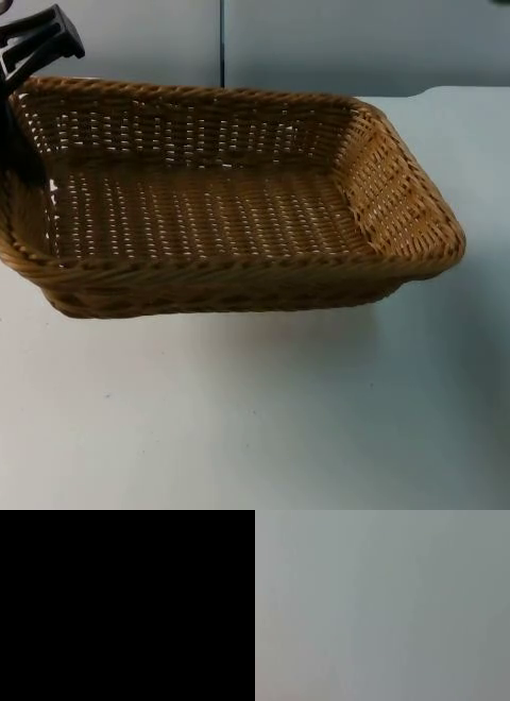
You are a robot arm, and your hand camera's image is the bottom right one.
[request] In three-dimensional space, how far apart are the spot at pixel 350,591 and the spot at pixel 283,577? (Unit: m)
[reply] Straight line: 0.040m.
[request] Is distance camera to the spot at pixel 472,547 smaller than 0.2m? Return a boolean.
[reply] false
[request] how far is it the spot at pixel 472,547 to the spot at pixel 383,668
(Unit: m)
[reply] I get 0.083m.
